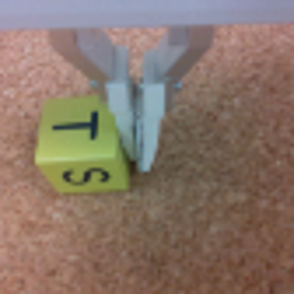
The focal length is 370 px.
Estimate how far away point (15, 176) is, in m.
0.192
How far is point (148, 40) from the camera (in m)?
0.232
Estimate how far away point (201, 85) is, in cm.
21.2
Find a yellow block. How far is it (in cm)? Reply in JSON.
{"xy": [78, 148], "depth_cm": 15.8}
